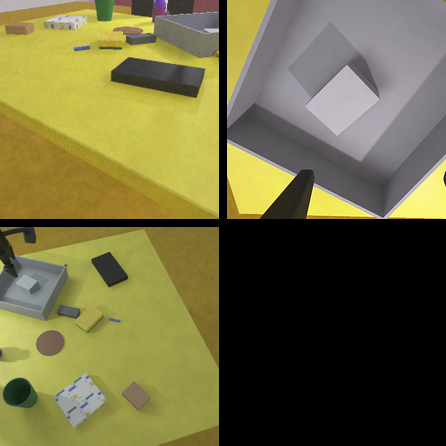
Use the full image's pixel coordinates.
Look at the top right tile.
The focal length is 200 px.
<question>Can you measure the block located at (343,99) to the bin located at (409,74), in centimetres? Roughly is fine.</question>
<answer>9</answer>
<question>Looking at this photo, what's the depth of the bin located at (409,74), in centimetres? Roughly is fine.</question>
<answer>24</answer>
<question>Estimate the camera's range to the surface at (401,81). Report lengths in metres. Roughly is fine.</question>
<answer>0.25</answer>
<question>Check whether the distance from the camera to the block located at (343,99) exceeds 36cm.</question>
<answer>no</answer>
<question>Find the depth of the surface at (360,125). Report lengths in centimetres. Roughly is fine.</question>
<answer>28</answer>
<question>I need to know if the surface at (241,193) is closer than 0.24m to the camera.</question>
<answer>no</answer>
